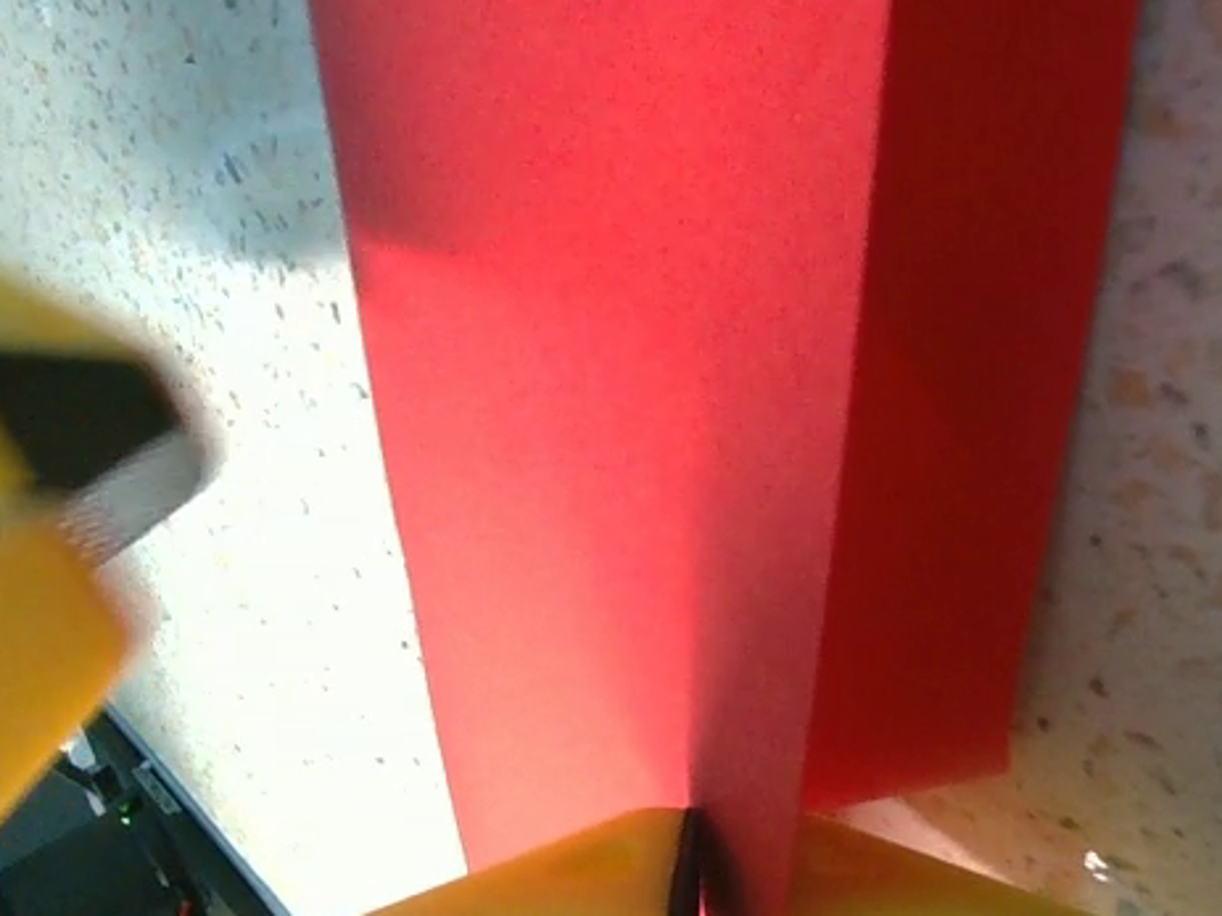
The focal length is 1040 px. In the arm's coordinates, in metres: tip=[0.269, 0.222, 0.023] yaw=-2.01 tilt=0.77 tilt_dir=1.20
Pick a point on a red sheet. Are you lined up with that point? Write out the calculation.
Red sheet: at (727, 125)
Spot straight below the gripper: (834, 758)
Offset right in the picture ≈ 0.000 m
Offset up in the picture ≈ 0.063 m
Picture right, in the arm's axes = (cos(yaw), sin(yaw)) = (cos(-2.01), sin(-2.01)) = (-0.425, -0.905)
Picture up, in the arm's axes = (-sin(yaw), cos(yaw)) = (0.905, -0.425)
Move = offset right × picture right + offset up × picture up = 0.000 × (-0.425, -0.905) + 0.063 × (0.905, -0.425) = (0.057, -0.027) m
Goal = tip + move = (0.269, 0.222) + (0.057, -0.027) = (0.326, 0.195) m
Length of the move = √(0.057² + (-0.027)²) = 0.063 m
Lined up (within 0.02 m)? 0.063 ≥ 0.02, so no
